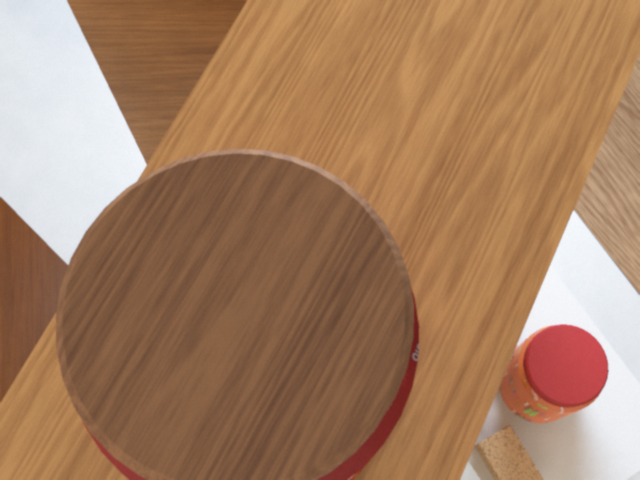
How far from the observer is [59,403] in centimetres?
29.4

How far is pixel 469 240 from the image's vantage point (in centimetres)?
31.5

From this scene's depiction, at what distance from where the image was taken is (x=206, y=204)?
169 mm

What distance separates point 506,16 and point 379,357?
232 mm

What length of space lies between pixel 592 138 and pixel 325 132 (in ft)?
0.351

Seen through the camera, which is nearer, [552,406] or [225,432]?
[225,432]

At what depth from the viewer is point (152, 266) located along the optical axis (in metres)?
0.165

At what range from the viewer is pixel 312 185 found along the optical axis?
0.171 meters

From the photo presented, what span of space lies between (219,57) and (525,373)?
553 millimetres

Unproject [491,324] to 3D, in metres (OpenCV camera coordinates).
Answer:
(0.064, 0.031, 0.304)

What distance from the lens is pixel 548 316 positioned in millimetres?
928

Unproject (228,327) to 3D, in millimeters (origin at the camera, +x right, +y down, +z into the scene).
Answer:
(-18, 17, 161)

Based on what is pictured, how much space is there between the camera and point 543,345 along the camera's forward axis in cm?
79.4

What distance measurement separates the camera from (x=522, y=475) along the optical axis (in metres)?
0.847

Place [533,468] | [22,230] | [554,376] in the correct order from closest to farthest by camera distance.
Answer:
[22,230], [554,376], [533,468]

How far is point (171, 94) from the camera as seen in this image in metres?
0.736

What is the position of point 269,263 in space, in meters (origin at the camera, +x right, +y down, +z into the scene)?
(-0.010, 0.005, 0.165)

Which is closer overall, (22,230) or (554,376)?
(22,230)

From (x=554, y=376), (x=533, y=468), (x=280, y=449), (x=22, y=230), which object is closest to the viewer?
(x=280, y=449)

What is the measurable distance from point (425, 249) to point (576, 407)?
545 millimetres

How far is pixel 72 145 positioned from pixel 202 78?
2.325ft

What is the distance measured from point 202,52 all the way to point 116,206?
0.526 m
